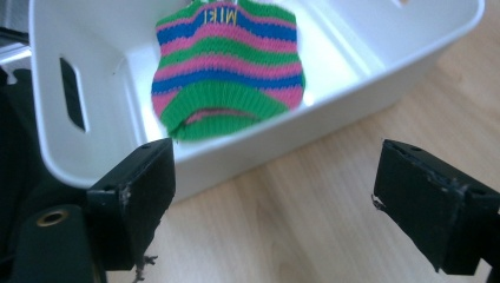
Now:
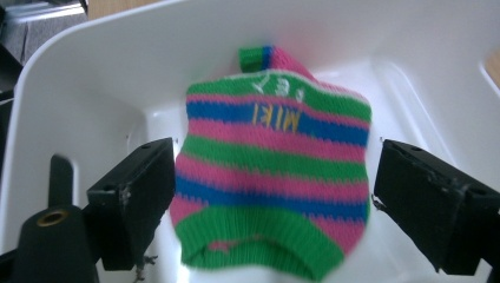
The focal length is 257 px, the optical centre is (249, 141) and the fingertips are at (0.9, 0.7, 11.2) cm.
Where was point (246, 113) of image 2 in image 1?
[199, 20]
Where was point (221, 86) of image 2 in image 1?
[180, 13]
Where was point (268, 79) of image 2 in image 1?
out of view
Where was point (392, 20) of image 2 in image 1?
out of view
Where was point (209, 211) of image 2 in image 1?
[183, 91]
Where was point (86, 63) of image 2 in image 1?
out of view
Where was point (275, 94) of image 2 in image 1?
[217, 1]
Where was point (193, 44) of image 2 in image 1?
out of view
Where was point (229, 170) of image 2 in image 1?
[193, 60]
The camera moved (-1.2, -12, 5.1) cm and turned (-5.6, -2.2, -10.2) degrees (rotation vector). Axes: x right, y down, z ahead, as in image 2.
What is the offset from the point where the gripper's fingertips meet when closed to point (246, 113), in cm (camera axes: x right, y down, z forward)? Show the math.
Match in image 1: (199, 20)
Lens distortion: small
With the camera's turn undone = (199, 20) rotated by (5.6, 2.2, 10.2) degrees = (232, -18)
Disparity in y = -18 - 113 = -131 px
Pixels from centre = -18 - 141 = -159 px
Depth = (focal length × move down - pixels from centre × move ahead) / disparity = (257 × (-12) - (-159) × 5.1) / (-131) = (-3084 - (-810.9)) / (-131) = -2273.1 / (-131) = 17.4 cm
Right of the camera = (x - centre x) × depth / focal length = (246 - 249) × 17.4 / 257 = -0.2 cm
Down from the camera = (y - centre y) × depth / focal length = (113 - 141) × 17.4 / 257 = -1.9 cm
From the fingertips = (right, down, depth) - fingertips = (-0.2, -1.9, 17.4) - (0.9, 0.7, 11.2) = (-1.1, -2.6, 6.2) cm
Between the fingers? no
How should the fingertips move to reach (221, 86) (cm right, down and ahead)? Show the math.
Match in image 1: (180, 13)
Lens distortion: small
With the camera's turn undone = (180, 13) rotated by (5.6, 2.2, 10.2) degrees = (214, -29)
Disparity in y = -29 - 86 = -115 px
Pixels from centre = -29 - 141 = -170 px
Depth = (focal length × move down - pixels from centre × move ahead) / disparity = (257 × (-12) - (-170) × 5.1) / (-115) = (-3084 - (-867)) / (-115) = -2217 / (-115) = 19.3 cm
Right of the camera = (x - centre x) × depth / focal length = (221 - 249) × 19.3 / 257 = -2.1 cm
Down from the camera = (y - centre y) × depth / focal length = (86 - 141) × 19.3 / 257 = -4.1 cm
From the fingertips = (right, down, depth) - fingertips = (-2.1, -4.1, 19.3) - (0.9, 0.7, 11.2) = (-3.0, -4.8, 8.1) cm
Between the fingers? no
